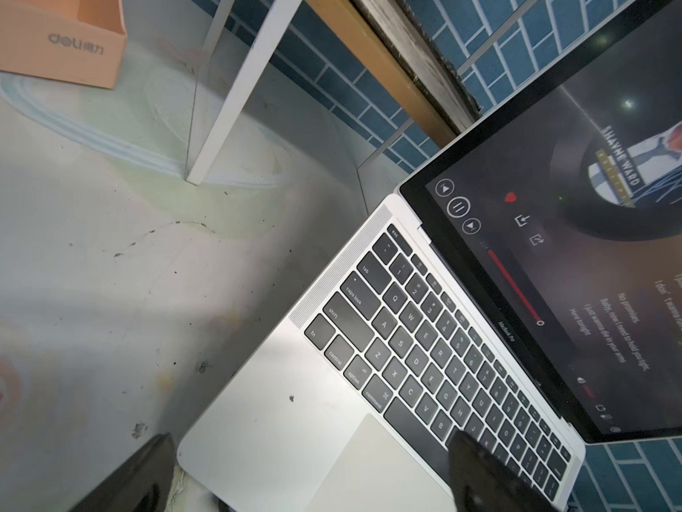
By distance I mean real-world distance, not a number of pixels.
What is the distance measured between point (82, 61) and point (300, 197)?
0.21 meters

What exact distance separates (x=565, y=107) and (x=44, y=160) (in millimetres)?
317

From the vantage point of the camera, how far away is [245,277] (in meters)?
0.24

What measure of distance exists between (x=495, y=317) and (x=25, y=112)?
1.219 feet

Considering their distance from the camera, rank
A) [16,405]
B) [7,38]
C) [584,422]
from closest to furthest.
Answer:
[16,405]
[7,38]
[584,422]

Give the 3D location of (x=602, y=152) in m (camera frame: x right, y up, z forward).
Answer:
(0.155, 0.057, 0.193)

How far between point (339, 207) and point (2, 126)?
31.8 centimetres

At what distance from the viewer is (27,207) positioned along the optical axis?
145mm

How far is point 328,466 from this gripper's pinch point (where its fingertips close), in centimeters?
10.1

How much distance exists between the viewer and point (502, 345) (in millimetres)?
266

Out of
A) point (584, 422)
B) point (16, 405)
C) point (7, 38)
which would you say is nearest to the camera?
point (16, 405)

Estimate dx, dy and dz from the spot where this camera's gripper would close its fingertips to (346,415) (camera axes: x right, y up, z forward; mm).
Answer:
(13, -41, 88)

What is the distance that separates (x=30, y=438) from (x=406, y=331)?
0.700ft

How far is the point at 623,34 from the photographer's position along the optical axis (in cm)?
17.0

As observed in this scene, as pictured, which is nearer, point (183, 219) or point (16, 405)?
point (16, 405)

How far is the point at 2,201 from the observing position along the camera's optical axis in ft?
0.46

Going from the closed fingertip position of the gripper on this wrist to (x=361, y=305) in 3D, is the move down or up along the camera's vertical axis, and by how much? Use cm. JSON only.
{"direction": "up", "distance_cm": 2.2}

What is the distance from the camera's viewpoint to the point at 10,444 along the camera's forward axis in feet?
0.34

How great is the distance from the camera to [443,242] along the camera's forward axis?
24.2cm

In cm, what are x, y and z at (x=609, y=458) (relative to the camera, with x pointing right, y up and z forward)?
(50.6, -35.9, 58.3)

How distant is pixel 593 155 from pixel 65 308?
1.037ft

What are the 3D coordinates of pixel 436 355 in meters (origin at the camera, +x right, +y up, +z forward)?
(0.071, -0.071, 0.224)

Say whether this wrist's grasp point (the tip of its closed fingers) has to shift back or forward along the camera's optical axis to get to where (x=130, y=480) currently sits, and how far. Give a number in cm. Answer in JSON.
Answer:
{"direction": "back", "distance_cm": 3.0}

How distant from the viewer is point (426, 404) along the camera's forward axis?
21.2 centimetres

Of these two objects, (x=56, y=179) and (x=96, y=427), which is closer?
(x=96, y=427)

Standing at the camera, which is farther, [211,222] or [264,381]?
[211,222]

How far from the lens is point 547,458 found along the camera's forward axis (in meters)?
0.27
